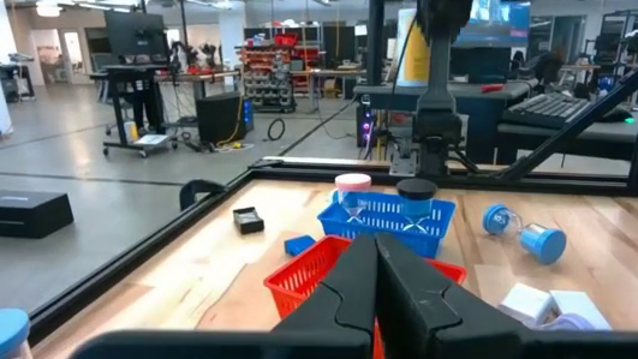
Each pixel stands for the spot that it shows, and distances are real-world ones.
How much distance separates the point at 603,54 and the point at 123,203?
500.7 centimetres

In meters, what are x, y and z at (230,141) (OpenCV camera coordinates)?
(-1.039, -0.451, 4.631)

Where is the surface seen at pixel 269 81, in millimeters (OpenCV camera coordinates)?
(-656, -1323, 5265)

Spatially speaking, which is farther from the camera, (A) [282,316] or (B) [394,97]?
(B) [394,97]

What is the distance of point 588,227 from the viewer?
54.5 cm

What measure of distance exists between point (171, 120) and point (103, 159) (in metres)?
1.03

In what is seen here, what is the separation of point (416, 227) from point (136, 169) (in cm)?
382.3

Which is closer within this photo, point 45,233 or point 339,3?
point 45,233

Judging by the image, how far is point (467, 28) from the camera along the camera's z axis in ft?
3.55

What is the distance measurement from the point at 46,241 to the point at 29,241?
10.6 centimetres

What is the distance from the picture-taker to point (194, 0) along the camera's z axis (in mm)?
5025

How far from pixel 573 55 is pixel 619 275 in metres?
4.76

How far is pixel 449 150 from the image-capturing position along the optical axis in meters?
0.75

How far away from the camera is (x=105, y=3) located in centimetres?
511.1

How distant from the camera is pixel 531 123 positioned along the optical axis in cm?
93.3

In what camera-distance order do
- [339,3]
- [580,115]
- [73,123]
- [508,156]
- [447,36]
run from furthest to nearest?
[73,123], [339,3], [508,156], [580,115], [447,36]

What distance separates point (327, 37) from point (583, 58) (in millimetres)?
3029

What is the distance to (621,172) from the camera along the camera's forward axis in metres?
0.71

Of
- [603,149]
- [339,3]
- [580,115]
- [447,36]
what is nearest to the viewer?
[447,36]

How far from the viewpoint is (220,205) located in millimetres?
671

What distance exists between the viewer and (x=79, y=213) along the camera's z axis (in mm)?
2842

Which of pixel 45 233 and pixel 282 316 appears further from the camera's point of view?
pixel 45 233

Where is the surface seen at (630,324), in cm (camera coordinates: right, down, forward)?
(29.4, 13.7, 34.9)
